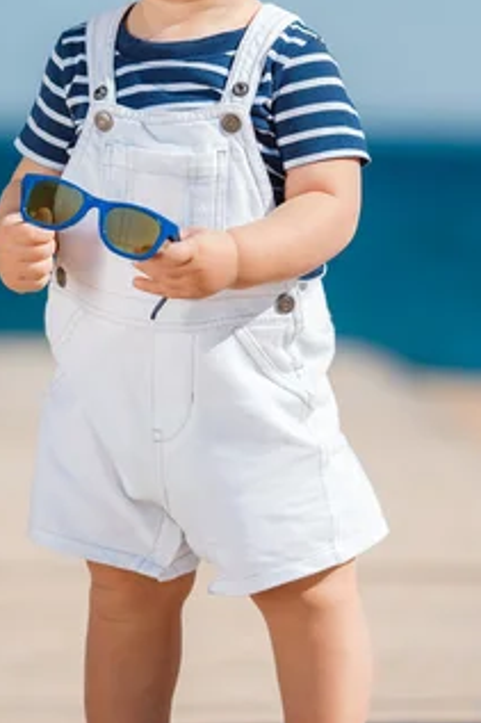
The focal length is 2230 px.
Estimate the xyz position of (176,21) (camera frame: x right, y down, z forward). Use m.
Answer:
(-0.08, -0.45, 2.95)

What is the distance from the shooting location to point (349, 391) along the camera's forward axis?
9.83m

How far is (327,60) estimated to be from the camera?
2.91 meters

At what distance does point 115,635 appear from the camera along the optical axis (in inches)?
121

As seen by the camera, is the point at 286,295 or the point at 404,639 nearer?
the point at 286,295

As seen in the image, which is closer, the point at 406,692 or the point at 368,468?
the point at 406,692

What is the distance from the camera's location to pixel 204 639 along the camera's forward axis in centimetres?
480

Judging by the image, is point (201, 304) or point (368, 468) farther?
point (368, 468)

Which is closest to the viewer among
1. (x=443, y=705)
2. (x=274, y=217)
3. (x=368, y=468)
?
(x=274, y=217)

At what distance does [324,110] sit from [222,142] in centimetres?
14

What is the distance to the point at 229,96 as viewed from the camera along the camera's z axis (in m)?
2.86

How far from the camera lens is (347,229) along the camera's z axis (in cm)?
288

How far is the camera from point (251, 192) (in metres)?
2.86

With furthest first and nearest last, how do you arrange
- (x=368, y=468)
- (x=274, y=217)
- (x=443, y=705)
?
(x=368, y=468), (x=443, y=705), (x=274, y=217)

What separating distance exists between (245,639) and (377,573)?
82 cm

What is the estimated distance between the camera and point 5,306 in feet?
127

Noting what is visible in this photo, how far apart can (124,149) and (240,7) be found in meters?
0.26

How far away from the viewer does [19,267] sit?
2.90 m

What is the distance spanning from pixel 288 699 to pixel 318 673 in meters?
0.07

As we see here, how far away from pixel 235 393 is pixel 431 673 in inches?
69.0

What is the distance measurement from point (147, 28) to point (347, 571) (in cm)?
77

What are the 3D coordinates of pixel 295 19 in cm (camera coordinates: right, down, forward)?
(7, -46, 296)

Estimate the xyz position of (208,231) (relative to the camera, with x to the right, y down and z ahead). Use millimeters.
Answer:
(-39, -160, 2742)
